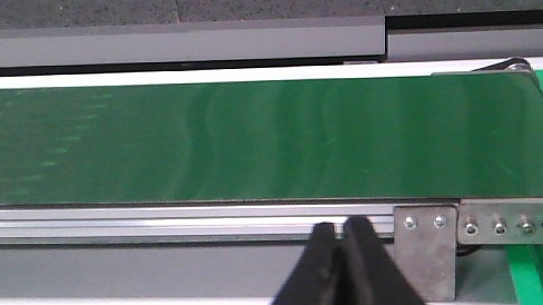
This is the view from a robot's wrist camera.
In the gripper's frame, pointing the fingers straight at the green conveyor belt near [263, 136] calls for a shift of 53 millimeters left and 69 millimeters down.
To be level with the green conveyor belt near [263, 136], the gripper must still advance 229 millimeters.
